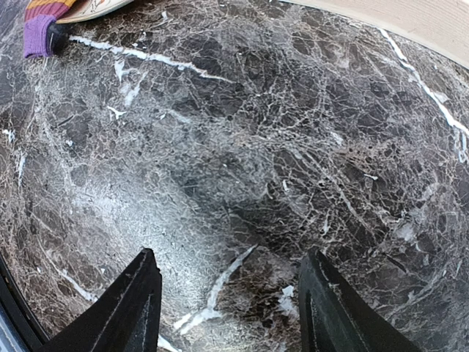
Q1. If the gripper closed right now aiming at the sock at (42, 12), on which side of the sock at (42, 12), from the camera's view, would the gripper close, right or left?
A1. Right.

Q2. If the camera panned left, would the sock at (42, 12)'s distance from the centre of the view grow?
A2. No.

Q3. To make the centring error on the round beige plate at (85, 10) worse, should the camera be rotated right or left?
A3. Right.

